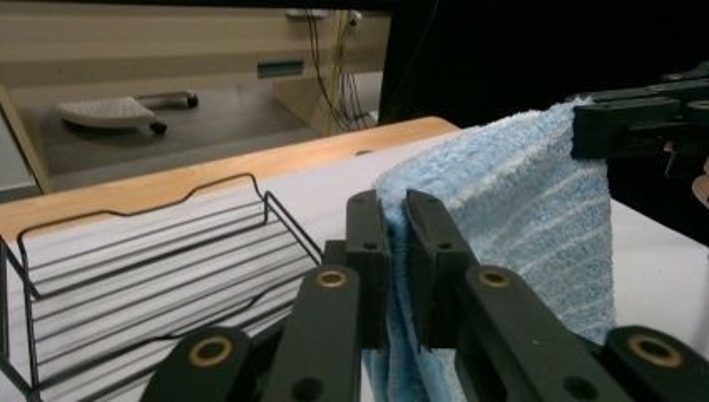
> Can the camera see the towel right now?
yes
